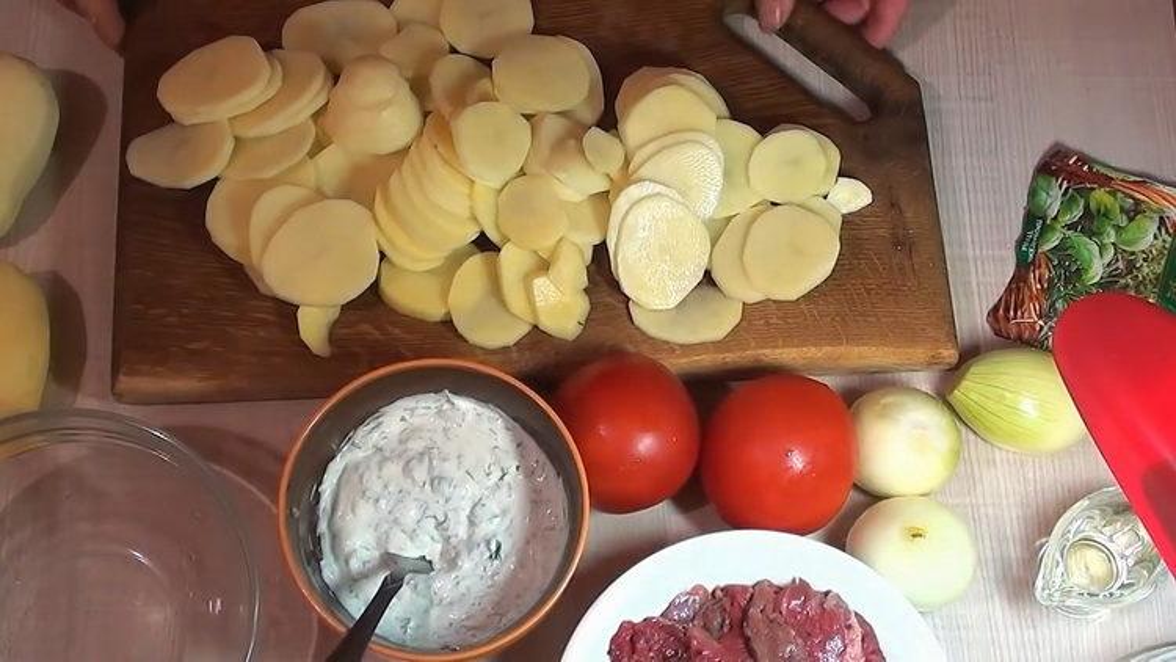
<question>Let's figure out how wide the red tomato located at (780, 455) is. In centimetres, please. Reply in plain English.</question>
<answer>I'd put it at 7 centimeters.</answer>
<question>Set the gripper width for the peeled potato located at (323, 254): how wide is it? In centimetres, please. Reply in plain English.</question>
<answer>Roughly 6 centimeters.</answer>
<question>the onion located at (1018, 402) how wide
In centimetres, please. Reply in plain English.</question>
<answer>5 centimeters or so.</answer>
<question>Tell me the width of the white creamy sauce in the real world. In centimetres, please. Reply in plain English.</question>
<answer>About 11 centimeters across.</answer>
